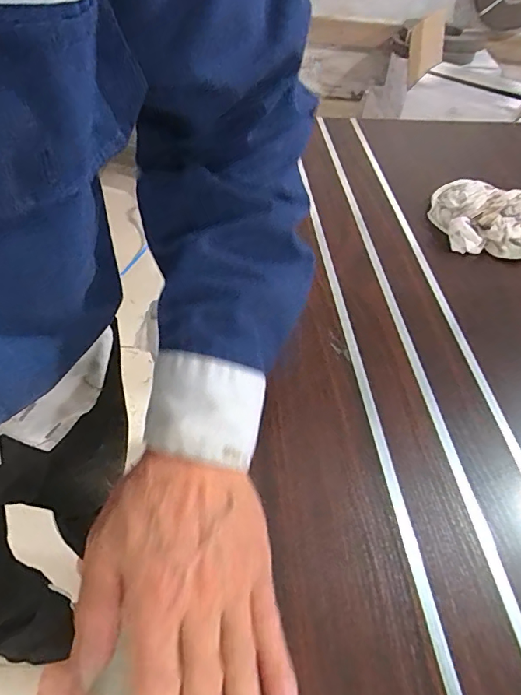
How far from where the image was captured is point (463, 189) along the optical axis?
1.672ft

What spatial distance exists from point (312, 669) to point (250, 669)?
4.1 centimetres

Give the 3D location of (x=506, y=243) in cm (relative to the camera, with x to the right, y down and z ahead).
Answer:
(25.1, -10.7, 48.0)

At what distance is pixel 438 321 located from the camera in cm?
42.8

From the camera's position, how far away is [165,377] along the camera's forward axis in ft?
0.909

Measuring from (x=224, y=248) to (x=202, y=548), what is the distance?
16.3cm

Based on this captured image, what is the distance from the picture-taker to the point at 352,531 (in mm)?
304

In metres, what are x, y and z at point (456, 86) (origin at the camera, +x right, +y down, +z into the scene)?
(0.696, -0.927, 1.658)

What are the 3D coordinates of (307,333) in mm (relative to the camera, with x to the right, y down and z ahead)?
(40, -12, 401)

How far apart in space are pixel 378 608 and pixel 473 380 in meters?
0.200

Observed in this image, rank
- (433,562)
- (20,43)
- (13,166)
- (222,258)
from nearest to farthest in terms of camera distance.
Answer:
(20,43) < (13,166) < (222,258) < (433,562)

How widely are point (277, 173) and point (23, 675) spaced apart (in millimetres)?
1097

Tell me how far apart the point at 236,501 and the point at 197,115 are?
0.694 ft

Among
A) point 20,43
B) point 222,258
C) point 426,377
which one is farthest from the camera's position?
point 426,377

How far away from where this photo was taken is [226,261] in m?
0.271

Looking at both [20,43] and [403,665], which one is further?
[403,665]

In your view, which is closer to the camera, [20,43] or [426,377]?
[20,43]

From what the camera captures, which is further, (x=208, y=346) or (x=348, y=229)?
(x=348, y=229)

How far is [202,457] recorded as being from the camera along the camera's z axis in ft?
0.862

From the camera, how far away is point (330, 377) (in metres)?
0.380

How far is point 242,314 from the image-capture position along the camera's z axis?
0.913ft

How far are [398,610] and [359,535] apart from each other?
0.148ft

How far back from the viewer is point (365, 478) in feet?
1.072
